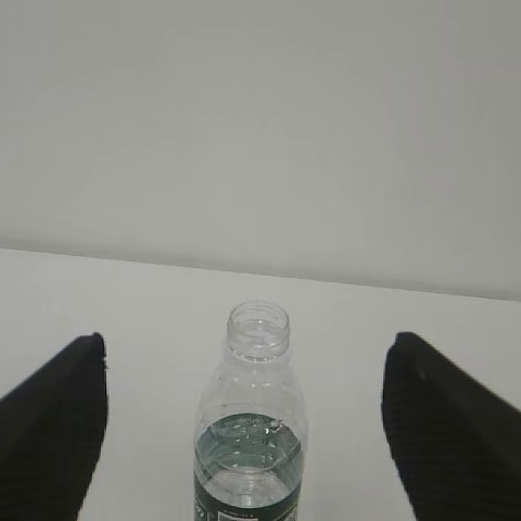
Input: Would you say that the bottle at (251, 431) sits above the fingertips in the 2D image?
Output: no
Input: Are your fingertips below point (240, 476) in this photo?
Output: no
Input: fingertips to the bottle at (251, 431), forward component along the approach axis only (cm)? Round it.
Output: 10
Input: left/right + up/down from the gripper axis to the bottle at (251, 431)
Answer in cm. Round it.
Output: 1 to the right and 12 down
